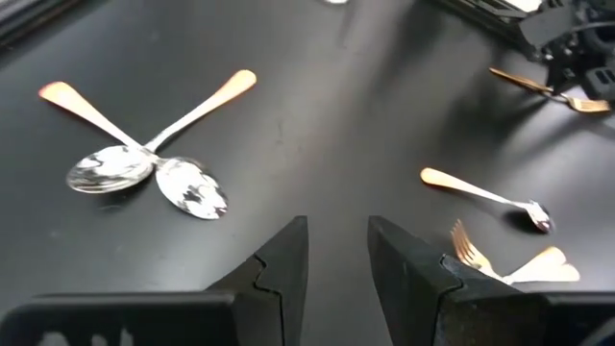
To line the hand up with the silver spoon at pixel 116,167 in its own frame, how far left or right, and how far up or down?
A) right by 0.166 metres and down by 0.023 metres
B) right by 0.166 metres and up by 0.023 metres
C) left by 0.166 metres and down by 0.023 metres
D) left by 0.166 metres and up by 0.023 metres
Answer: C
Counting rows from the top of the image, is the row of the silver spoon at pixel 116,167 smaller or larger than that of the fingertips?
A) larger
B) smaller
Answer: B
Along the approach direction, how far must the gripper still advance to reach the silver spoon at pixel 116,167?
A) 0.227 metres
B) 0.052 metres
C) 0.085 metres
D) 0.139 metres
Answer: D
